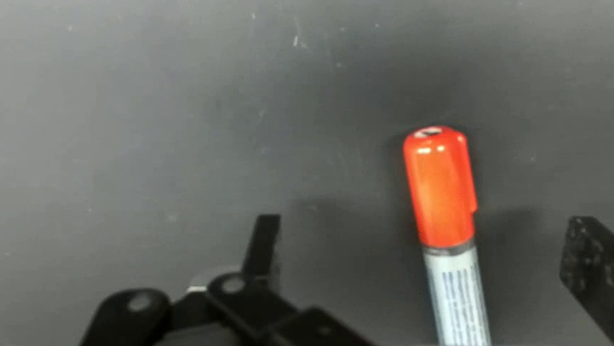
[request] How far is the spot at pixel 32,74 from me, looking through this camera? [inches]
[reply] approximately 7.1 inches
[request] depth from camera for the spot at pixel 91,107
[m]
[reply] approximately 0.182 meters
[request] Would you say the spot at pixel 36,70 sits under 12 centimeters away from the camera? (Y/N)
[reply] N
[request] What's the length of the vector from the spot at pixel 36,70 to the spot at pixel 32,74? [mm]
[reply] approximately 2 millimeters
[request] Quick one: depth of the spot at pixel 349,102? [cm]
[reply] approximately 17.2 centimeters
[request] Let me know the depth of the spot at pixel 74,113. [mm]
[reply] approximately 183 millimeters
